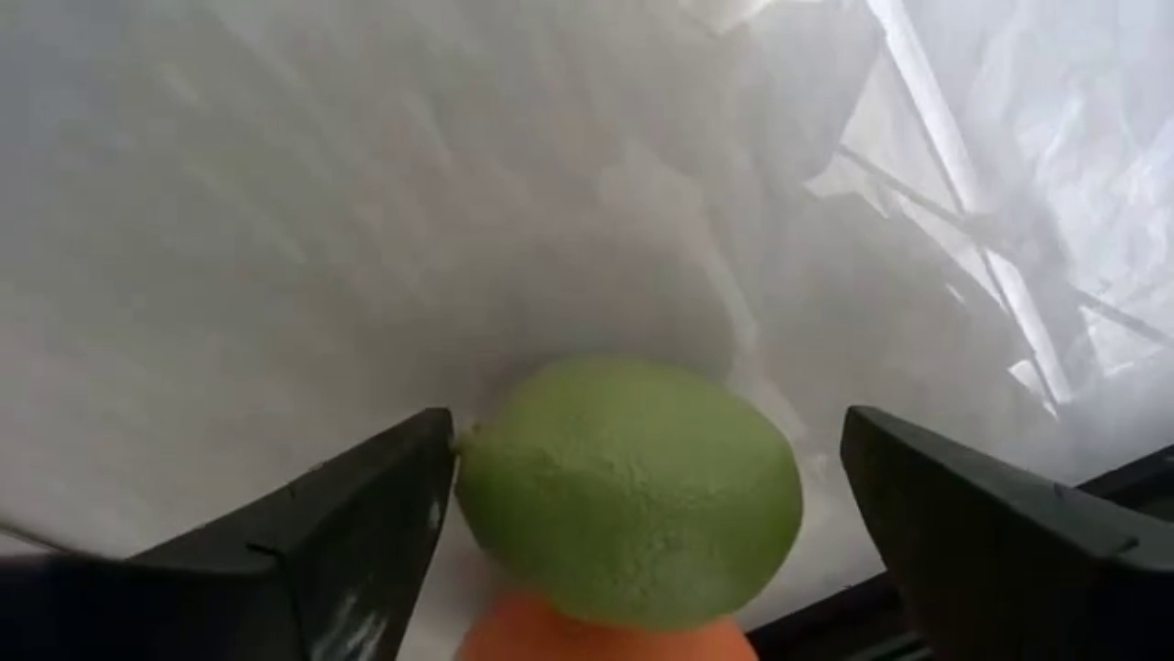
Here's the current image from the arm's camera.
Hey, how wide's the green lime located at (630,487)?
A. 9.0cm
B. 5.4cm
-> B
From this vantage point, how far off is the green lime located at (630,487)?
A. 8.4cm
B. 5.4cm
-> A
